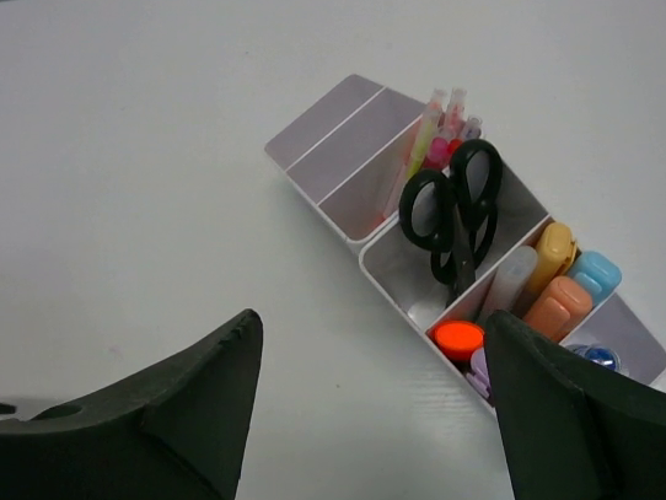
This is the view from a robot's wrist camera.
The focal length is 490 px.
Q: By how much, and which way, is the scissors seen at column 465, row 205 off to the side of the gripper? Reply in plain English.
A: 4.8 centimetres to the right, more or less.
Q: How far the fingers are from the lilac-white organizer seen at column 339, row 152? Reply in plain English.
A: About 20.2 centimetres straight-line.
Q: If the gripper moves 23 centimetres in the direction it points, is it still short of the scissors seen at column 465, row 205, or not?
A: no
